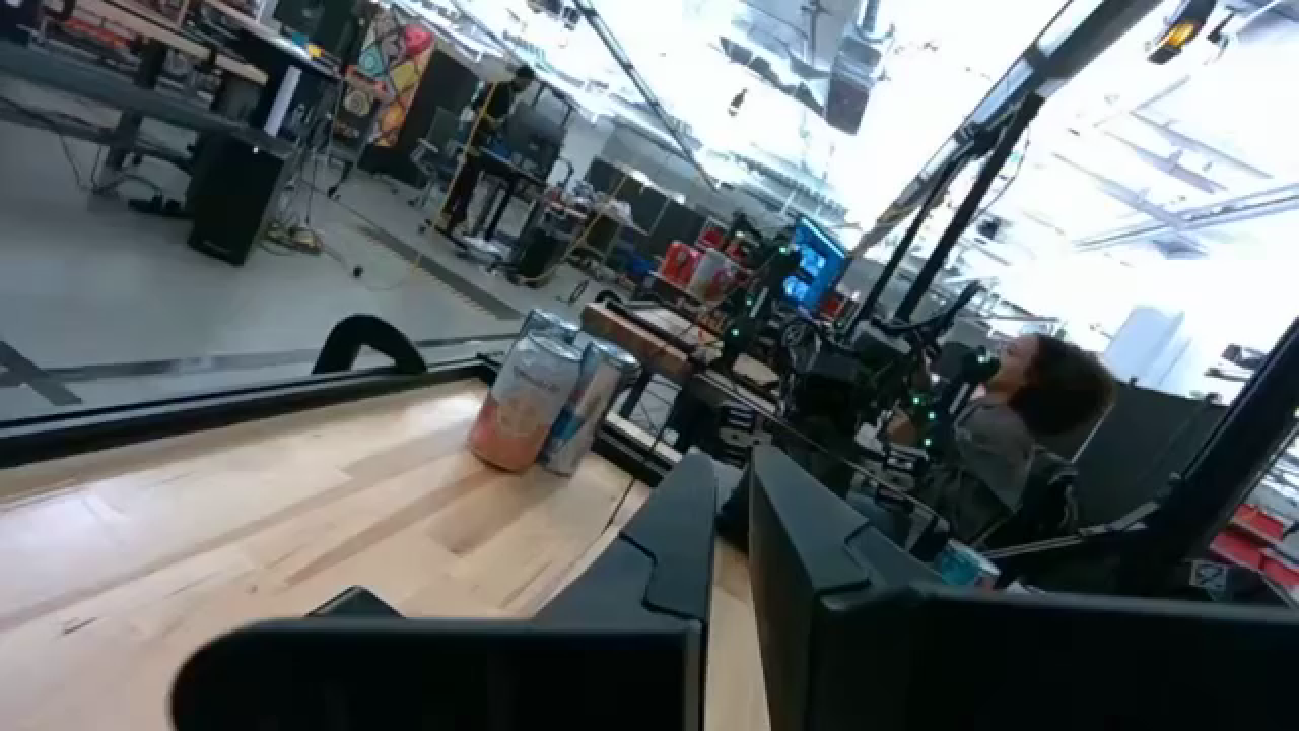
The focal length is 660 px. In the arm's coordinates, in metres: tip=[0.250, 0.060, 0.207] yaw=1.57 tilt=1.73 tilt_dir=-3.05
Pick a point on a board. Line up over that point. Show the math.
Board: at (183, 537)
Where the gripper would land: below the picture
Gap right in the picture ≈ -0.178 m
Gap up in the picture ≈ 0.218 m
Picture right, in the arm's axes = (cos(yaw), sin(yaw)) = (cos(1.57), sin(1.57)) = (0.001, 1.000)
Picture up, in the arm's axes = (-sin(yaw), cos(yaw)) = (-1.000, 0.001)
Move = gap right × picture right + gap up × picture up = -0.178 × (0.001, 1.000) + 0.218 × (-1.000, 0.001) = (-0.218, -0.178) m
Target = tip + move = (0.250, 0.060) + (-0.218, -0.178) = (0.032, -0.118) m
Length of the move = √((-0.218)² + (-0.178)²) = 0.281 m
Lined up already (within 0.02 m)? 0.281 ≥ 0.02, so no
